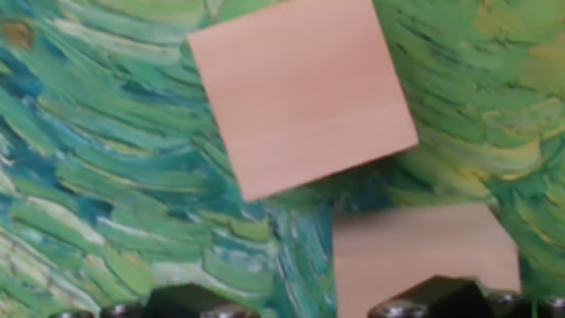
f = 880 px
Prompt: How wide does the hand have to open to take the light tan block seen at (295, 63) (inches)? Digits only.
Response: 2.4

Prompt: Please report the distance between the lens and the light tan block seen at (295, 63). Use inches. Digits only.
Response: 11.2

